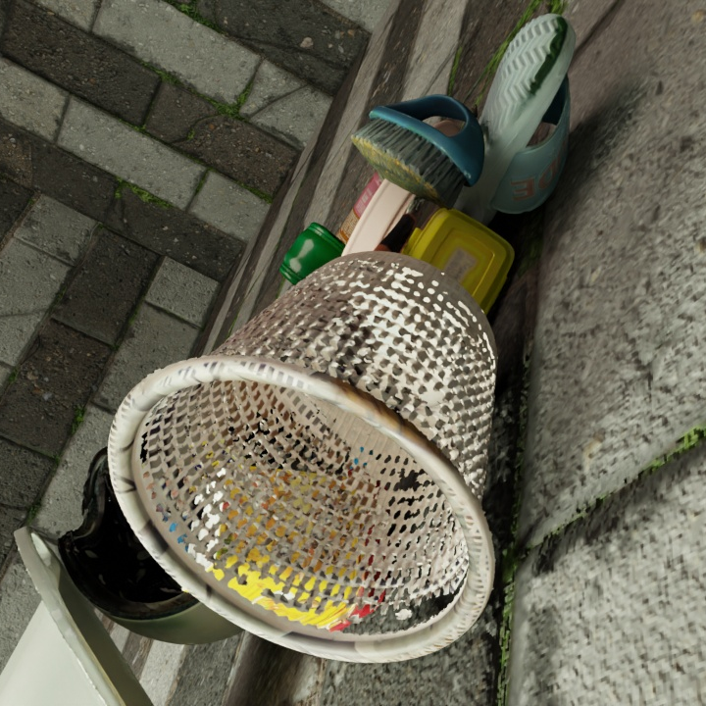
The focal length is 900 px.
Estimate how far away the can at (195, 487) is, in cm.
73.6
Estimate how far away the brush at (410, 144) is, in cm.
65.6
